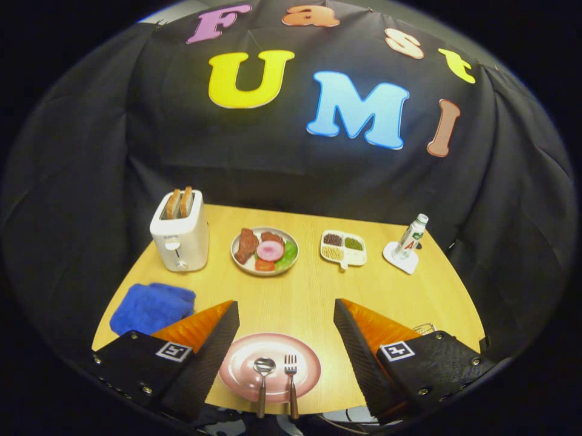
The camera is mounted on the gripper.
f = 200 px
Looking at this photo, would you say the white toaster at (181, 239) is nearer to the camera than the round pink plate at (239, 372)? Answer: no
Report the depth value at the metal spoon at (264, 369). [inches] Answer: Depth: 10.3 in.
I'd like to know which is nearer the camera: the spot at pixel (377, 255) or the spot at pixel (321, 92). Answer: Looks like the spot at pixel (321, 92).
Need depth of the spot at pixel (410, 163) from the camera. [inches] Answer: It's about 26.2 in away.
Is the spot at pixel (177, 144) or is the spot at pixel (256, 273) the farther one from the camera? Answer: The spot at pixel (177, 144), I'd say.
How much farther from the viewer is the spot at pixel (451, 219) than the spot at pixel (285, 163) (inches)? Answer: 6.3 in.
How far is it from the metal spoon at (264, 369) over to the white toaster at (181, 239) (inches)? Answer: It comes to 13.8 in.
